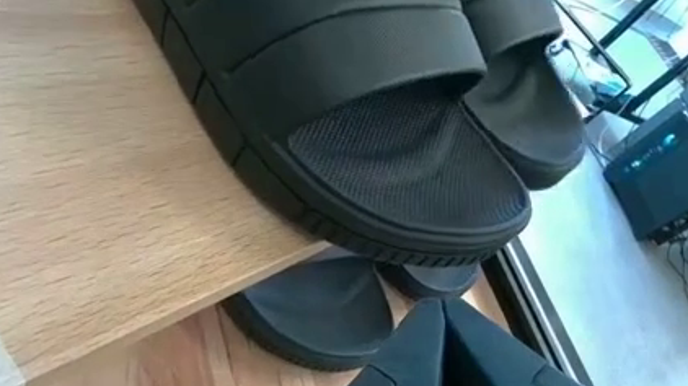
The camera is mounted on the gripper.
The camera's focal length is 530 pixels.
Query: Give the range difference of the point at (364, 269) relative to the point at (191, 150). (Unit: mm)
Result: 200 mm behind.
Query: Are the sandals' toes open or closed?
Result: Open
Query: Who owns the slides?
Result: The photo can't show who owns the slides.
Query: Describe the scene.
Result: Black slide sandals rest on a light wooden board, with their toes sticking out past its edge. More dark footwear sits on a wooden surface below. A pale floor and a dark box-shaped object are visible on the right.
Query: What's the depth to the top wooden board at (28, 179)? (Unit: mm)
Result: It's roughly 139 mm from the lens.
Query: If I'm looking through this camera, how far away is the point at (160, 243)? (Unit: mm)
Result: 145 mm from the camera.
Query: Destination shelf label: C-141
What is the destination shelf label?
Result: The destination shelf label is C-141.
